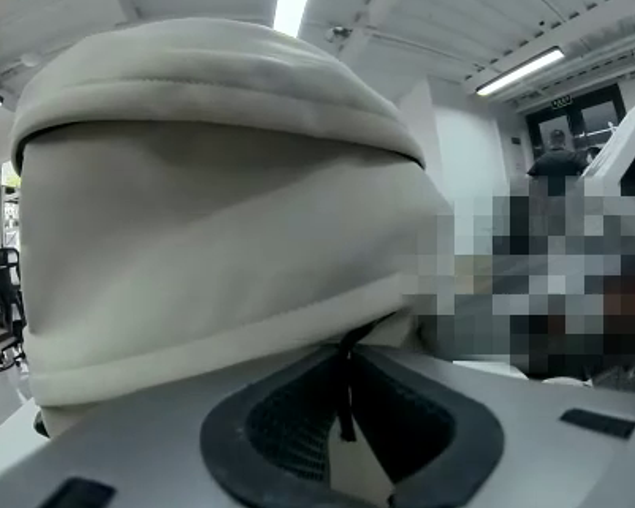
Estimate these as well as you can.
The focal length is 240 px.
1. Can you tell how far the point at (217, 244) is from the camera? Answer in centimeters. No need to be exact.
About 11 cm from the camera.
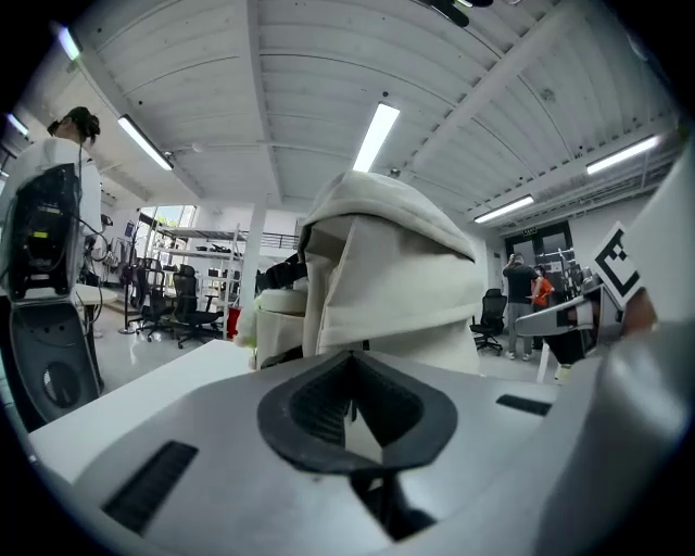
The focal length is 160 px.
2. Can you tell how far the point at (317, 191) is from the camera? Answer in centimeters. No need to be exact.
About 303 cm from the camera.
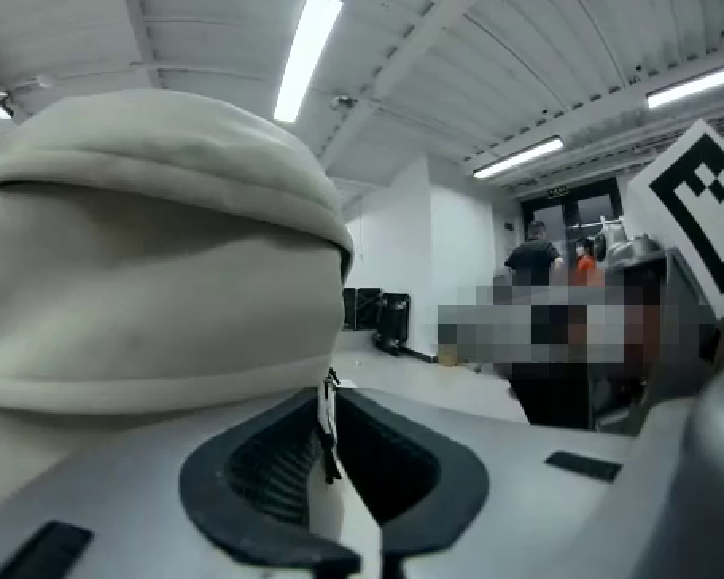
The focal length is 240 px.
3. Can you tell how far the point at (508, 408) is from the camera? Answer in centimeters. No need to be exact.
About 181 cm from the camera.
